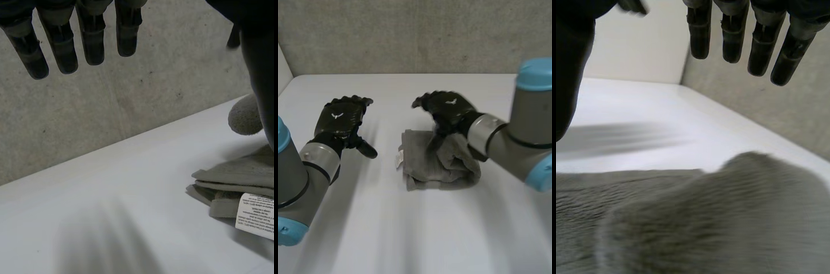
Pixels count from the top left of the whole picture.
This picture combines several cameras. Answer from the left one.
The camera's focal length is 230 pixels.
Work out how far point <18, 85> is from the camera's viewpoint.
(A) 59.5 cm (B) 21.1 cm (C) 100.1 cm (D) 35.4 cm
A
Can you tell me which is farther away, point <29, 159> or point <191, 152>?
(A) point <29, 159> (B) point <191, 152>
A
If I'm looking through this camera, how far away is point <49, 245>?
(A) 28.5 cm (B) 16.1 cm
A
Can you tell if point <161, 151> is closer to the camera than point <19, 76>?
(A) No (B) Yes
B
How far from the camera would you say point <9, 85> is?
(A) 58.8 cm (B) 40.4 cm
A
